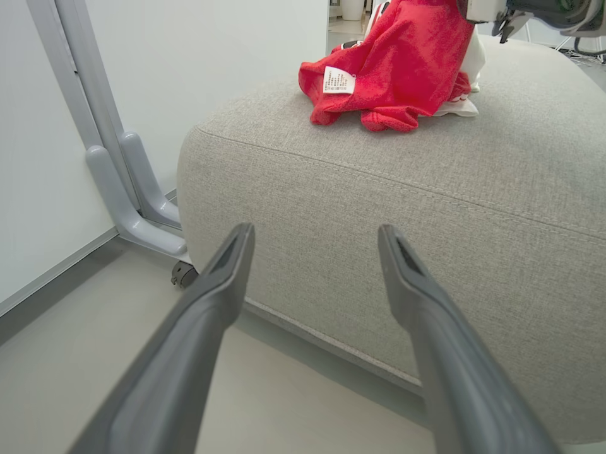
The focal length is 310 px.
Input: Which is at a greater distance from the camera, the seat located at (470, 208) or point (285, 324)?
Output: point (285, 324)
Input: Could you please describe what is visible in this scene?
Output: A red fabric item with a white label lies on a large piece of upholstered grey furniture, with some white fabric beside it. White panels with grey supports stand on the left, and part of a mechanical device shows at the top right. Two grey gripper fingers reach in from the bottom of the view.
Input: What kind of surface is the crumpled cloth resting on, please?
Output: Grey upholstered furniture.
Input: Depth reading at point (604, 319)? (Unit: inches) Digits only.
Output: 8.5
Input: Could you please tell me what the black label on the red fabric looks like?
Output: The label is white, not black, with small dark markings.
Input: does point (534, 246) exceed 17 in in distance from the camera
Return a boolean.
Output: false
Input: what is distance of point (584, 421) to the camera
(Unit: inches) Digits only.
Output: 10.4
